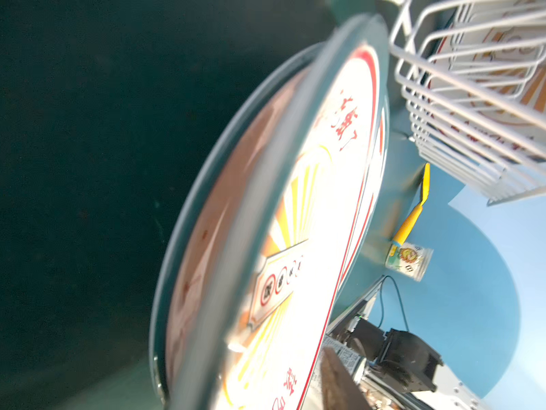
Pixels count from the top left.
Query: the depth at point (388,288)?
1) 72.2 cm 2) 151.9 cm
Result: 1)
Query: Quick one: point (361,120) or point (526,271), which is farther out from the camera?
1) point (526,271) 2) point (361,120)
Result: 1)
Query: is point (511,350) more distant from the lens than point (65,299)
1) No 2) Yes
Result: 2)
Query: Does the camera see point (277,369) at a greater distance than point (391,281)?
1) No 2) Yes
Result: 1)
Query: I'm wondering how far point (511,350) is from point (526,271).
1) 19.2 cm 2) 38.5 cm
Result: 1)
